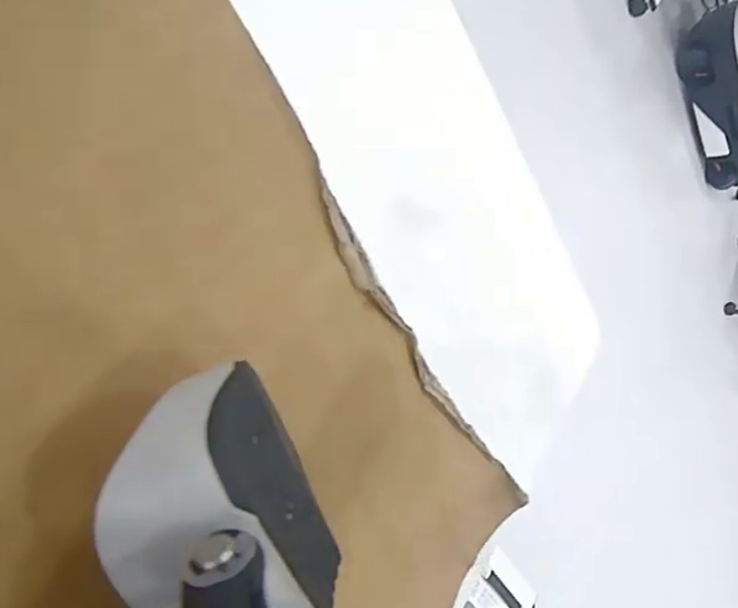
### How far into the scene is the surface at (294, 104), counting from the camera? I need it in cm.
33.5

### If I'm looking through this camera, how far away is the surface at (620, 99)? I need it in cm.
185.6

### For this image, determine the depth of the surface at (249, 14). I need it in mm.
322

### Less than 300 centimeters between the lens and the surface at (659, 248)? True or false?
True.

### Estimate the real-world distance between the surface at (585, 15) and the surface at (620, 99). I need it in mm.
272

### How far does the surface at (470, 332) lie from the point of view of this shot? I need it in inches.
16.0

